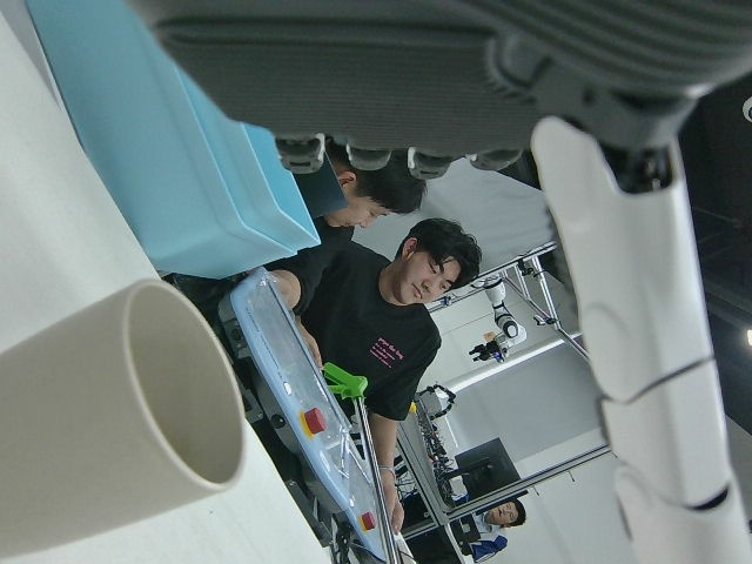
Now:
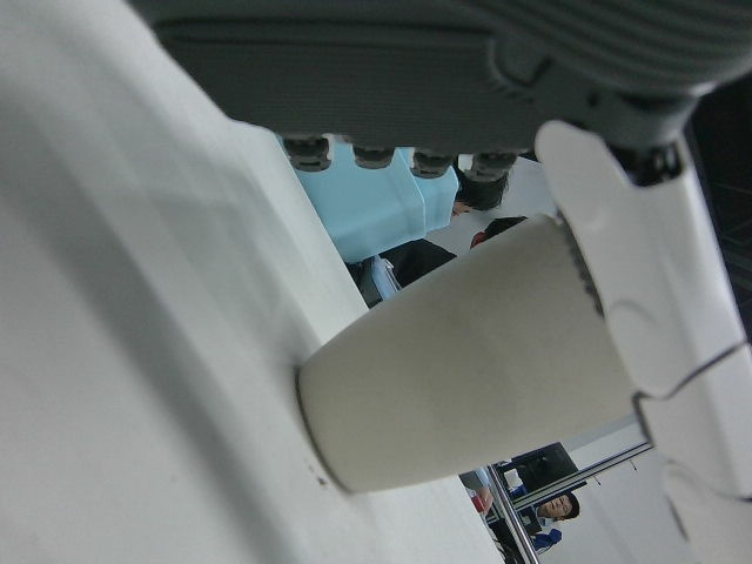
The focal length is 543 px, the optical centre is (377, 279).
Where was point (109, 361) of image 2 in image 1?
out of view
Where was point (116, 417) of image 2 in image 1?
out of view
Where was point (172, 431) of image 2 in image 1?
out of view
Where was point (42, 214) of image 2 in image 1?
out of view
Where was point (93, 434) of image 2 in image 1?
out of view
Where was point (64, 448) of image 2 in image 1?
out of view
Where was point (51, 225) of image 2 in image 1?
out of view
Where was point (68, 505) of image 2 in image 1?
out of view
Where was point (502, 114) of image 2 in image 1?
on the gripper
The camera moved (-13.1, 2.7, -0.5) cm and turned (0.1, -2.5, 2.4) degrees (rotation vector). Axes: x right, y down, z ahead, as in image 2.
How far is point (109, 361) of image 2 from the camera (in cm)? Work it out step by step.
In image 1: out of view, so can't triangulate
Estimated depth ≈ 10.1 cm
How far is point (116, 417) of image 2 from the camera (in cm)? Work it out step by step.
In image 1: out of view, so can't triangulate
Estimated depth ≈ 9.6 cm
